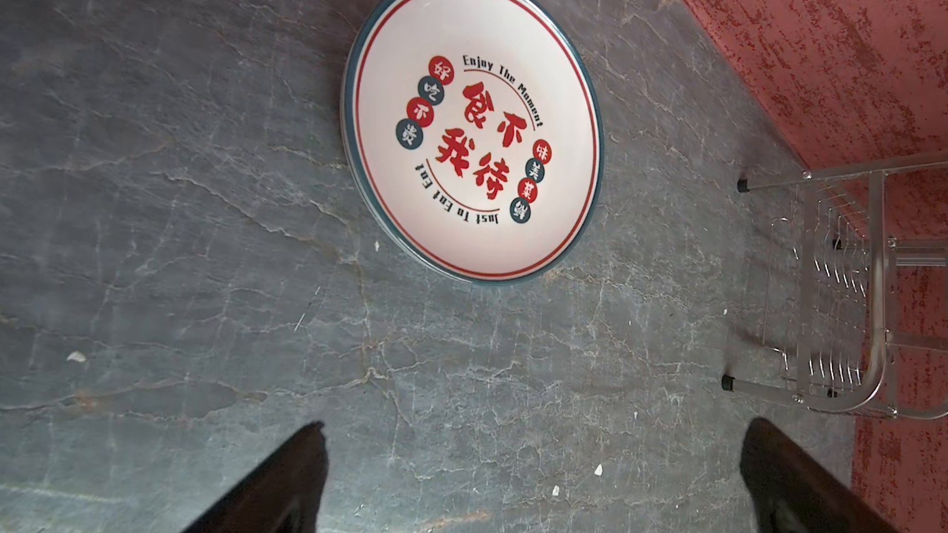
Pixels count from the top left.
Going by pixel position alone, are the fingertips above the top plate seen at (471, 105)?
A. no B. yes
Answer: A.
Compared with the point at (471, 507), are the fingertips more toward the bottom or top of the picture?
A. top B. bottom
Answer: A.
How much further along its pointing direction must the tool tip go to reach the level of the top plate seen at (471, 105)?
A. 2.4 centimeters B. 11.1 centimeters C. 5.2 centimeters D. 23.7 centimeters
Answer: D.
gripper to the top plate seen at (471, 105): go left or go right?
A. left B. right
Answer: A.
